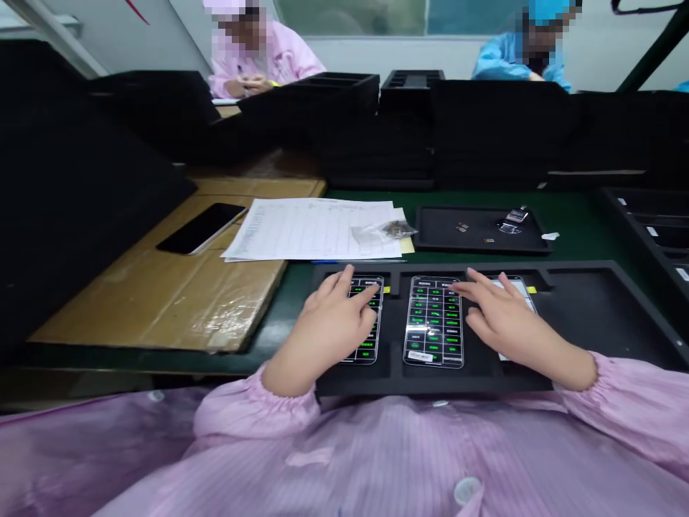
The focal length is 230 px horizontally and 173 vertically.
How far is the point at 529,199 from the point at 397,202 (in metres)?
0.305

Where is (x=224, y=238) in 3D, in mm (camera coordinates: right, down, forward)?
(-209, -48, 484)

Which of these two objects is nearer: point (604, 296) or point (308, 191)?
point (604, 296)

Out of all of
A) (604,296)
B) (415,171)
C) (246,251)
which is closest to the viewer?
(604,296)

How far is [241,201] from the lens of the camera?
0.553 metres

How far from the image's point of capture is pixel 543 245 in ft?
1.113

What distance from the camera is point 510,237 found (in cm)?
36.7

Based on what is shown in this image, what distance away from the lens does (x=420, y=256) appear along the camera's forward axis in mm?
393

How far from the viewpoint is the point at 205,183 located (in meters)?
0.638

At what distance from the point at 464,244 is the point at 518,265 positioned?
0.335 feet

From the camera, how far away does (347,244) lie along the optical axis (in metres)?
0.437

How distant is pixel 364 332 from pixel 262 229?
1.115 ft

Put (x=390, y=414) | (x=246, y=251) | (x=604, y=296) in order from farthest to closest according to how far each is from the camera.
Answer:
(x=246, y=251)
(x=604, y=296)
(x=390, y=414)

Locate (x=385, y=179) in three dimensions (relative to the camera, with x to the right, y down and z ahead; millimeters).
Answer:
(100, -247, 533)

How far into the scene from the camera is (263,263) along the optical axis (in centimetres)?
42.9

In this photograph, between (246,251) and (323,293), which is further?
(246,251)

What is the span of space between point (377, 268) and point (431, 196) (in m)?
0.300

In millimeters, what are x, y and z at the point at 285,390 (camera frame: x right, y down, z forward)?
(-47, 147, 212)

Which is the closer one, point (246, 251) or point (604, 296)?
point (604, 296)

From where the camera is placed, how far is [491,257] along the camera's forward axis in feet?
1.187

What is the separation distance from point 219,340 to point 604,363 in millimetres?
439

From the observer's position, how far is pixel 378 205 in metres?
0.504

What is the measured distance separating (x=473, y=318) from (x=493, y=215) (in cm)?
33.0
